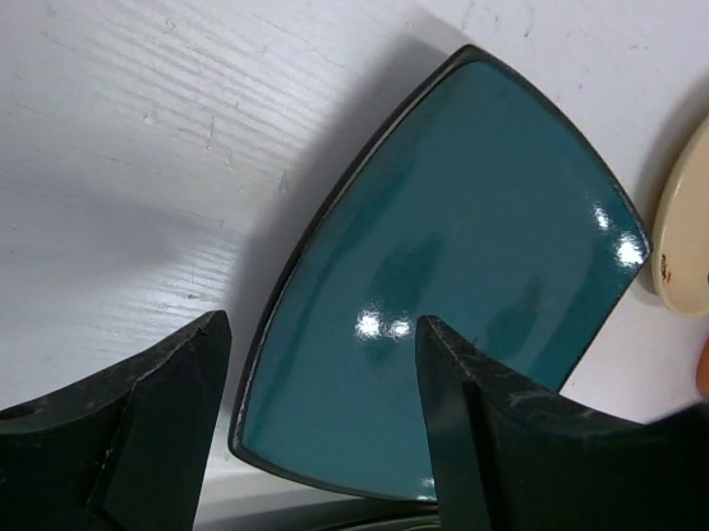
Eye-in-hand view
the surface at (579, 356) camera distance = 10.9in
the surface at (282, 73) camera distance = 6.5in
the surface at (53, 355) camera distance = 6.3in
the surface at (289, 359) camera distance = 7.1in
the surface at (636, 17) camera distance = 9.3in
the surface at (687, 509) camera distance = 1.5in
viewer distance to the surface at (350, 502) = 10.0in
